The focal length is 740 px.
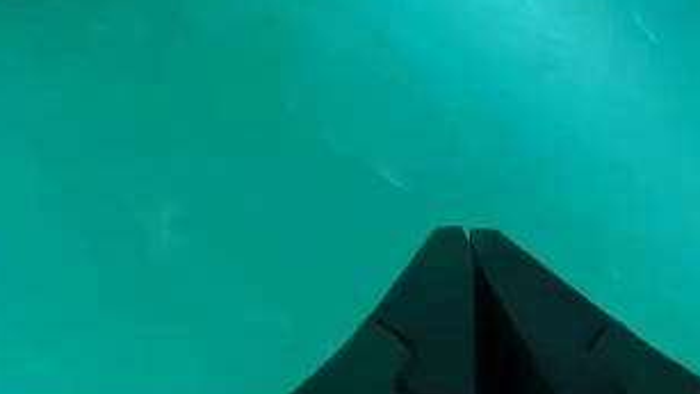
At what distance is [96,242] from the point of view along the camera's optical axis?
287 millimetres

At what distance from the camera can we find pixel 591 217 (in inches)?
10.16

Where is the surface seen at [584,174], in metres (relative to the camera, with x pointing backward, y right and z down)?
(-0.258, 0.083, -0.008)

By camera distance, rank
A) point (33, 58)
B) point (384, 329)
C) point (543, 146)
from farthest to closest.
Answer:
point (33, 58) → point (543, 146) → point (384, 329)

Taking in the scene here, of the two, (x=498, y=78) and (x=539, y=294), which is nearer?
(x=539, y=294)

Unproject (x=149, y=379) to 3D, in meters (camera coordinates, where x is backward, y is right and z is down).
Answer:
(-0.286, -0.074, 0.067)

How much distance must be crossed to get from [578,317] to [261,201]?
0.684ft

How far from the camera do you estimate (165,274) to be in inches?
11.15

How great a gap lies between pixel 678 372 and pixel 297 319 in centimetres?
21.8

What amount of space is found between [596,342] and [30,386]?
10.66 inches

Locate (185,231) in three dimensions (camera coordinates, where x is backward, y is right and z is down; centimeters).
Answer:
(-28.1, -6.0, 1.2)

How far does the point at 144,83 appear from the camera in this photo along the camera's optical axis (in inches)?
11.08

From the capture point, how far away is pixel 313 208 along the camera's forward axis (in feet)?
0.90

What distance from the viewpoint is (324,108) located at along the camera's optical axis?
271 mm

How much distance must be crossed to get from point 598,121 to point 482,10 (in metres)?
0.06

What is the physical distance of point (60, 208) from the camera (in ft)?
0.95

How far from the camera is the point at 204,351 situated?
0.28 metres

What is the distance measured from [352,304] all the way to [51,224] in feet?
0.39

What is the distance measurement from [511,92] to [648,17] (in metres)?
0.06

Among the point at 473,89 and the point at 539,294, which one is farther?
the point at 473,89

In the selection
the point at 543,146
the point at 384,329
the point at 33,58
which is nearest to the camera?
the point at 384,329

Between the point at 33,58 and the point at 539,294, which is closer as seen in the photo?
the point at 539,294

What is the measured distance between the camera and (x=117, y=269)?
286 millimetres
